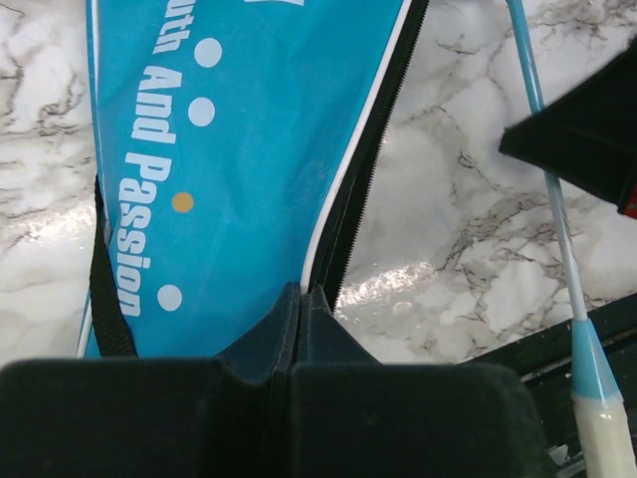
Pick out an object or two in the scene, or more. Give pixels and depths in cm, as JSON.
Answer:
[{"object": "cover", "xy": [228, 149], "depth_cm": 16.0}]

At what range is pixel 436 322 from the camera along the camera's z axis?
0.244 metres

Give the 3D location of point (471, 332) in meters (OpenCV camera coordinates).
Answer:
(0.096, 0.057, 0.249)

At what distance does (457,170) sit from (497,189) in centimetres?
3.1

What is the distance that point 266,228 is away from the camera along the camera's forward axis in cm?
15.4

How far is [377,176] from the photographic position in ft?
0.763

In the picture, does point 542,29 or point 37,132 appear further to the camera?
point 542,29

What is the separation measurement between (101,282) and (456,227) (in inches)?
7.93

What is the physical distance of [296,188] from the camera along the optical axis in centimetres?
15.4

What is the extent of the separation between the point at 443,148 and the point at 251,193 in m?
0.140

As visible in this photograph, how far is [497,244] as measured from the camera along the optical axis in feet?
0.827

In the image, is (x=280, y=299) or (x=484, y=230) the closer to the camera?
(x=280, y=299)

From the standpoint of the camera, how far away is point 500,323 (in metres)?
0.254

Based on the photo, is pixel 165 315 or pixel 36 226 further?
pixel 36 226

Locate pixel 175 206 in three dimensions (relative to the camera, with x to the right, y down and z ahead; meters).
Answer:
(-0.061, -0.016, 0.163)

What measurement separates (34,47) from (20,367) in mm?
223

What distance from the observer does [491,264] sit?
251 mm

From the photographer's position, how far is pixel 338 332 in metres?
0.096
